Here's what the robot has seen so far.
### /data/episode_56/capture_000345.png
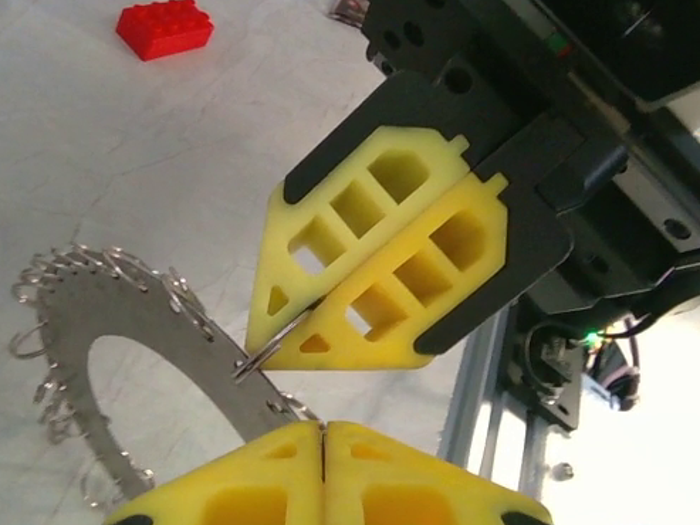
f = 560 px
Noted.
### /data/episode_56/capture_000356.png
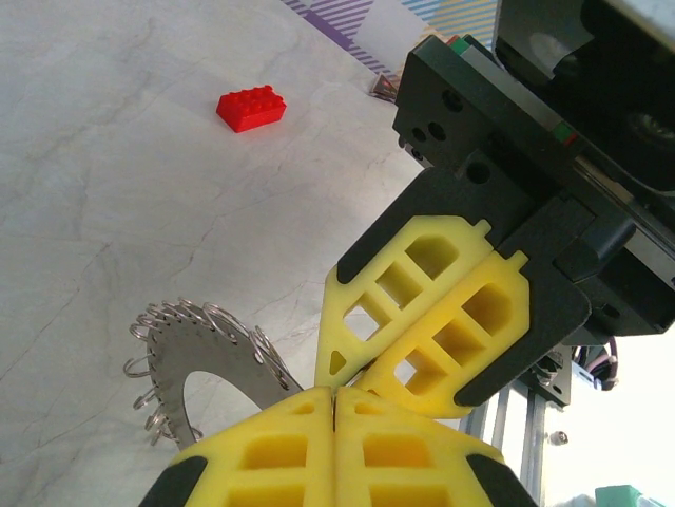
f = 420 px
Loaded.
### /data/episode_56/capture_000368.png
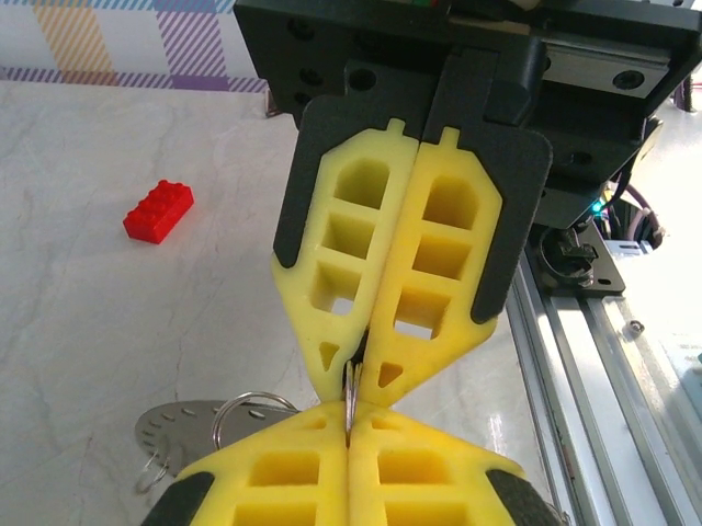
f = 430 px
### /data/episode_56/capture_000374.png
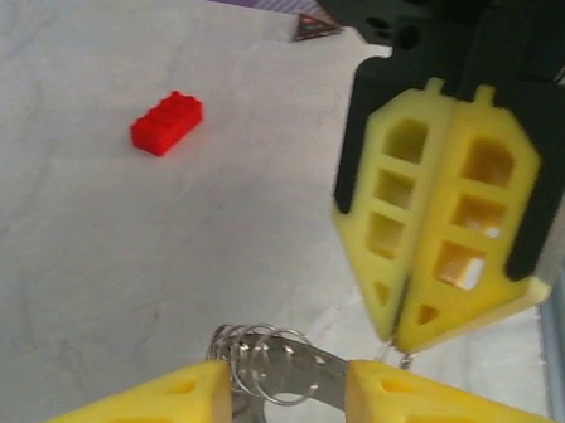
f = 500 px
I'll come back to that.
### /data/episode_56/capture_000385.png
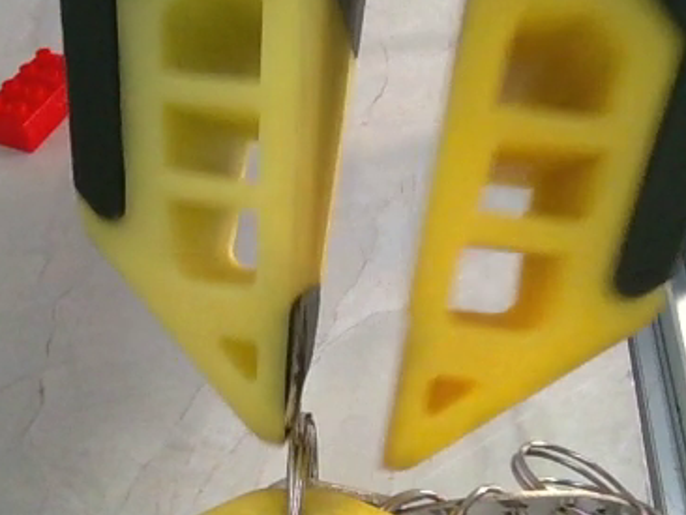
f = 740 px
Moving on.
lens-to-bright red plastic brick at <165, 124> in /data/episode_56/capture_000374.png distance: 0.411 m
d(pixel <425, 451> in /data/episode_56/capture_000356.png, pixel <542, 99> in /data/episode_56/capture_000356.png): 0.086 m
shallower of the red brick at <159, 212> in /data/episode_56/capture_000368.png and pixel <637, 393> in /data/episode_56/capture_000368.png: Pixel <637, 393> in /data/episode_56/capture_000368.png
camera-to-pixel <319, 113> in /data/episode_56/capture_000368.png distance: 0.095 m
